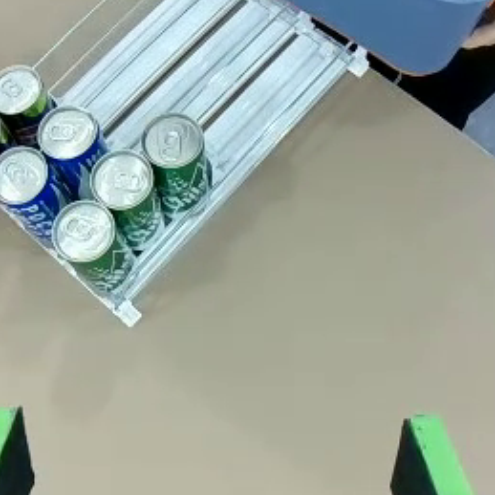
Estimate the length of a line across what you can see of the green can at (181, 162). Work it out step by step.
Actual size ≈ 4.7 cm
Opposite edges: (153, 172), (206, 155)
Apparent size = √((206 - 153)² + (172 - 155)²) = 56 px
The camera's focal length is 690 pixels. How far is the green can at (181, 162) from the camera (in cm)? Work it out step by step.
Distance = focal length · actual size / apparent size = 690 · 4.7 / 56 = 57.9 cm
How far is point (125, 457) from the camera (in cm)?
62.0
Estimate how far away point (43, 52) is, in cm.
76.0
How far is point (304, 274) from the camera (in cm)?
66.0
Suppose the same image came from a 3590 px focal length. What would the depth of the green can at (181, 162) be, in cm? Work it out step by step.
Distance = focal length · actual size / apparent size = 3590 · 4.7 / 56 = 301.3 cm
